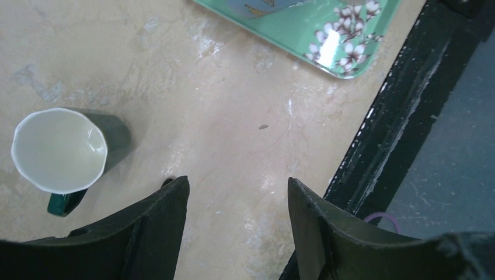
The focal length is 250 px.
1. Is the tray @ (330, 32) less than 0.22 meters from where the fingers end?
no
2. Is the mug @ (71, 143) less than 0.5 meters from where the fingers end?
yes
